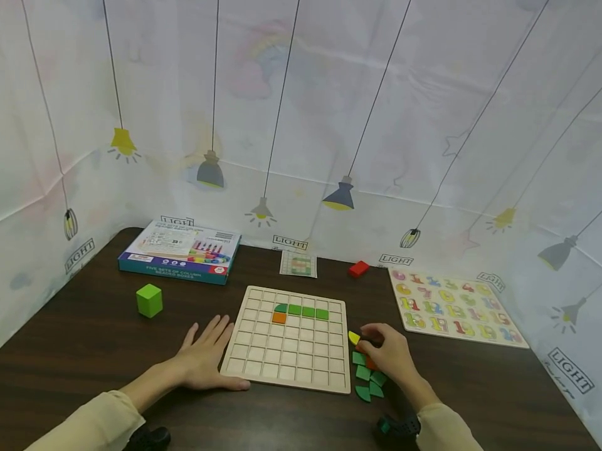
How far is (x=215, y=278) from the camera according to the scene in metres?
0.684

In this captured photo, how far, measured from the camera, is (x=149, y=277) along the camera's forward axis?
2.260 ft

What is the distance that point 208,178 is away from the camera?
731 millimetres

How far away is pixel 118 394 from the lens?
15.22 inches

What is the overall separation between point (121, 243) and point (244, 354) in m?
0.448

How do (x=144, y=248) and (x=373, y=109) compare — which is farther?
(x=144, y=248)

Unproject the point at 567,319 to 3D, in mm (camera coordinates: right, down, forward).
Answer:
(548, 215, 607)

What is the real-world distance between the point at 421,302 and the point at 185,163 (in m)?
0.664

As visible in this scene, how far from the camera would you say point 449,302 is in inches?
29.70

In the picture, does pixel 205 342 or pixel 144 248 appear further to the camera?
pixel 144 248

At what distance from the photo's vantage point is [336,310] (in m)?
0.674

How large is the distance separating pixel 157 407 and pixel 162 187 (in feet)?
1.686

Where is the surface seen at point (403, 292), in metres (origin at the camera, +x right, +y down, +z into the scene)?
(0.257, 0.188, 0.763)

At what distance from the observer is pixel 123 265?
68.6cm

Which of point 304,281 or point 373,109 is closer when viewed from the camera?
point 373,109

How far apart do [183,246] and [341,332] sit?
424 millimetres

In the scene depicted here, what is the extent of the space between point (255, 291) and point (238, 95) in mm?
448

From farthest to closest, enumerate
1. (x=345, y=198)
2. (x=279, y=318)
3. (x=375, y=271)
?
(x=375, y=271) → (x=345, y=198) → (x=279, y=318)

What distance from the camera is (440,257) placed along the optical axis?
31.39 inches

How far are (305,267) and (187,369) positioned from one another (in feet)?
1.299

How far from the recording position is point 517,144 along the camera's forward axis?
23.44 inches

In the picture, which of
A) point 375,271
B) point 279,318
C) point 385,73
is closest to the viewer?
point 385,73

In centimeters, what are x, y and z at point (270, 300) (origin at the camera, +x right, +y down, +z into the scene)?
(-6.5, 18.1, 67.4)
